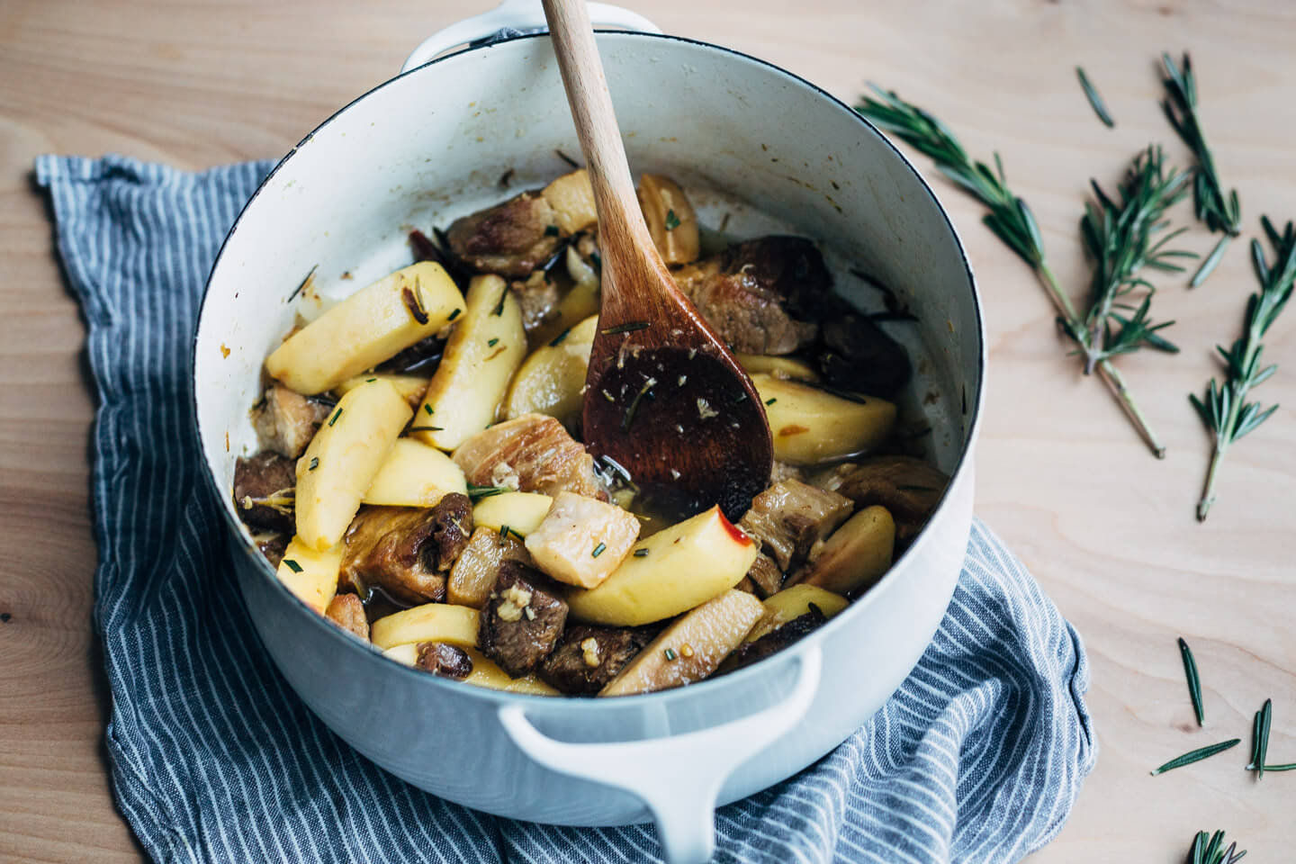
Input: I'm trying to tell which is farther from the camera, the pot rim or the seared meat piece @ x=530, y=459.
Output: the seared meat piece
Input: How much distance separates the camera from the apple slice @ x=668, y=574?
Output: 50.9 cm
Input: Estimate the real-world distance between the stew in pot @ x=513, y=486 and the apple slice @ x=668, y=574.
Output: 7.6 cm
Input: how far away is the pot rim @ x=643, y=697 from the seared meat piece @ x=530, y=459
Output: 15.2 cm
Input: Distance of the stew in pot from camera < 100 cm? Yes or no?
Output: yes
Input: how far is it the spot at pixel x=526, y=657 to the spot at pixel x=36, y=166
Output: 30.2 cm
